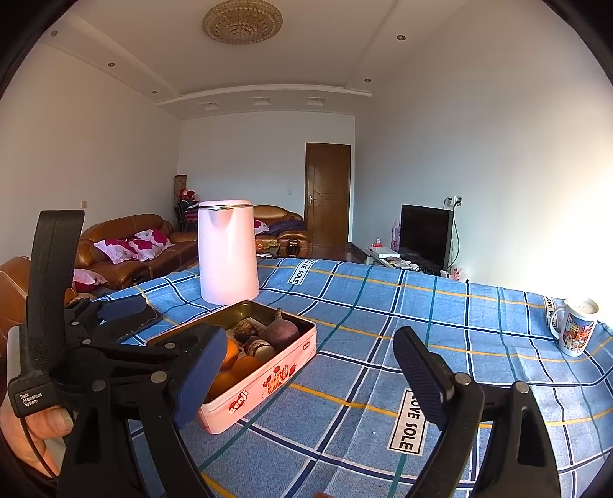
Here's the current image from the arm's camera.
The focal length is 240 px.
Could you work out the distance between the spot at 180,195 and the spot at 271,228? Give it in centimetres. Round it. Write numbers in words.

one hundred ninety-four centimetres

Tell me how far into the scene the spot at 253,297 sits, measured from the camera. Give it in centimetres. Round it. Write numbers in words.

fifty-one centimetres

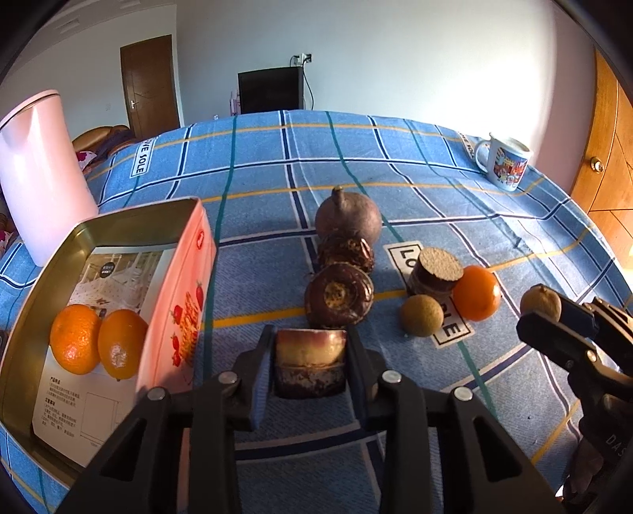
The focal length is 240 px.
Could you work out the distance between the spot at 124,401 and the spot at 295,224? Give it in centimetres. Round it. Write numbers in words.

nineteen centimetres

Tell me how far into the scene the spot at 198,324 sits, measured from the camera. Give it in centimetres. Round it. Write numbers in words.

fourteen centimetres

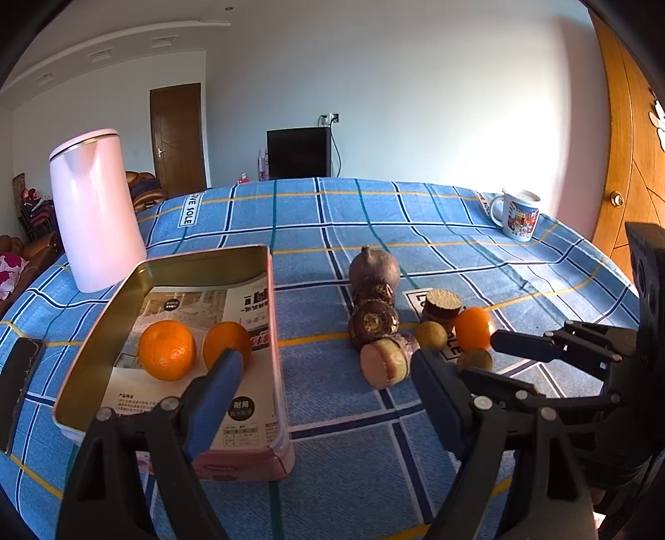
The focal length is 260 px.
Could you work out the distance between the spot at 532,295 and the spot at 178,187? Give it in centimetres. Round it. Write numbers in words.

four hundred sixty-two centimetres

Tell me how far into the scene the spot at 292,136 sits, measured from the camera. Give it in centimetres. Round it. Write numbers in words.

one hundred sixty-nine centimetres

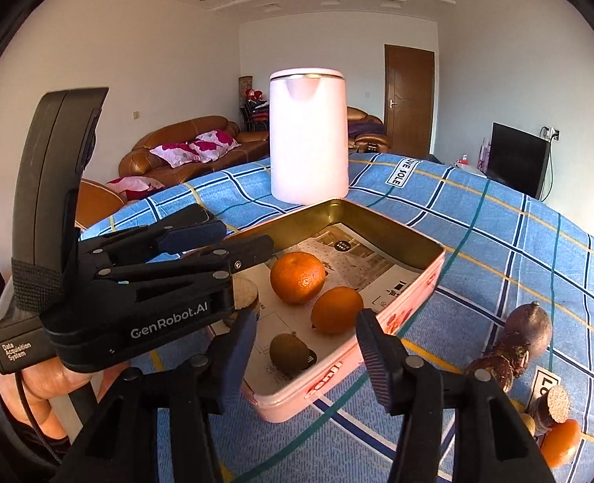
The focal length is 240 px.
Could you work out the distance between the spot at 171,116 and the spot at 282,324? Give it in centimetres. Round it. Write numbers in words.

three hundred forty-one centimetres

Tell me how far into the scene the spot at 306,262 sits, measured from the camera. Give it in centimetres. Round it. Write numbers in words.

twenty centimetres

